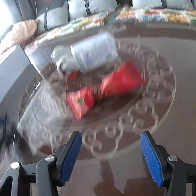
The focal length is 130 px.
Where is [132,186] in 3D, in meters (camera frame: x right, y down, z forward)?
(0.035, 0.096, 0.108)

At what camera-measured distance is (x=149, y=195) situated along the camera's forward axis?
94mm

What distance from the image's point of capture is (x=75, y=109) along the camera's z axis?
0.625 feet

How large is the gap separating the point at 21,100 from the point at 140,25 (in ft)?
1.466

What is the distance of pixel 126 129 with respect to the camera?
156 mm

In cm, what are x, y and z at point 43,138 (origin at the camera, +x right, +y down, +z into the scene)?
(-9.3, 6.7, 18.9)

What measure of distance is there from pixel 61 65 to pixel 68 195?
0.229 meters

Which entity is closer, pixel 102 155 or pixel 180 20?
pixel 102 155

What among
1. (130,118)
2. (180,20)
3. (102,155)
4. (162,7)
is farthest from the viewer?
(162,7)

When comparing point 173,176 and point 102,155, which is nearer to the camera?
point 173,176

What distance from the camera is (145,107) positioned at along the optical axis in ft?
0.548

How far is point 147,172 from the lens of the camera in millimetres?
113

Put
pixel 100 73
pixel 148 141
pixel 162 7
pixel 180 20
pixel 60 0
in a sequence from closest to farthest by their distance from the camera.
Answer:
pixel 148 141
pixel 100 73
pixel 180 20
pixel 162 7
pixel 60 0

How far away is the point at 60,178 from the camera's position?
0.062 m

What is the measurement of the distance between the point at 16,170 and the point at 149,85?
0.201m

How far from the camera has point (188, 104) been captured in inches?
5.71

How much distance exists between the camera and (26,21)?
122.1 centimetres

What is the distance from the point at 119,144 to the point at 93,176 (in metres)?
0.053

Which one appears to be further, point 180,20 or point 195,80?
point 180,20

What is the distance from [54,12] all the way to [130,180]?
1588mm

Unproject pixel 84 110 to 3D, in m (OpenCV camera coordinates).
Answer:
(-0.021, 0.019, 0.188)

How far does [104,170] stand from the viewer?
5.14 inches

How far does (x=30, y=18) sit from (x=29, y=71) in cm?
165.3
